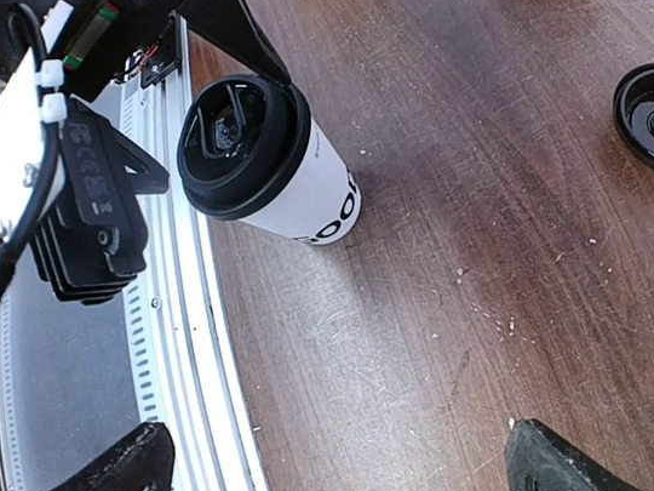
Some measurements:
The distance between the lens and the spot at pixel (78, 319) is 42 centimeters.
A straight line from the spot at pixel (607, 460) to the spot at pixel (29, 349) would be 66 centimeters long.
From the spot at pixel (549, 240) to the spot at pixel (478, 22) it is 20 centimeters.
In camera coordinates, the spot at pixel (607, 460) has a depth of 18 centimeters.
